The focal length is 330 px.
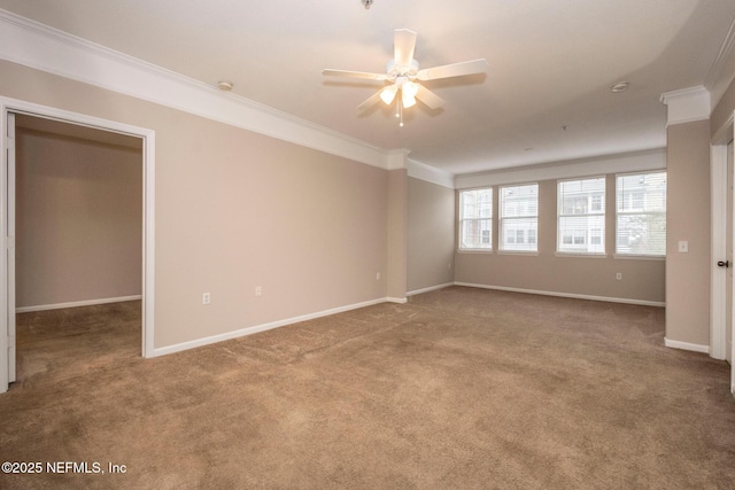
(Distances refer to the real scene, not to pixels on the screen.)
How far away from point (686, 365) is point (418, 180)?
197 inches

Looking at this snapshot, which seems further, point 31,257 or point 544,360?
point 31,257

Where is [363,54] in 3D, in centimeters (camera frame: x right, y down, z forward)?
(-3, -163, 279)

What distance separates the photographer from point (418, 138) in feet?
17.0

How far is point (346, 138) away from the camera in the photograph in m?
5.13

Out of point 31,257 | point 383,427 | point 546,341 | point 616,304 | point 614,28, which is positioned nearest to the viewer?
point 383,427

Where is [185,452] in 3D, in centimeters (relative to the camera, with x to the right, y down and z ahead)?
(-100, 115, 180)

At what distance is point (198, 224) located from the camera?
3.46 metres

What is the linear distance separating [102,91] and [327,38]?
2033mm

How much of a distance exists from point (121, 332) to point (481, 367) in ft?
13.7

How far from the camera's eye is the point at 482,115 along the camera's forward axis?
13.7 ft

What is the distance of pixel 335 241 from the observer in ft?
16.6

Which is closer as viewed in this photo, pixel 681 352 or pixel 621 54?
pixel 621 54

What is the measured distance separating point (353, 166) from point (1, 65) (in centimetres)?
385

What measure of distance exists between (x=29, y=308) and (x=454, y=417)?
20.4 ft

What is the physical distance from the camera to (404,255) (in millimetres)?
5922

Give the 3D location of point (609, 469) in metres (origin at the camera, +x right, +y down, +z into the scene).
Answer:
(1.25, 1.17, 1.69)

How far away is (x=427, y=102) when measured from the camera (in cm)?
291

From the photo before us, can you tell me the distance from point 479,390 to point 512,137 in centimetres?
405

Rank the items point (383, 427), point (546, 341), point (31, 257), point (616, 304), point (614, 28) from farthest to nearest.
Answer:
1. point (616, 304)
2. point (31, 257)
3. point (546, 341)
4. point (614, 28)
5. point (383, 427)

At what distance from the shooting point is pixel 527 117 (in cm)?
426

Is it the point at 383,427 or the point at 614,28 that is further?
the point at 614,28

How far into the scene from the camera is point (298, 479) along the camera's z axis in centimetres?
161
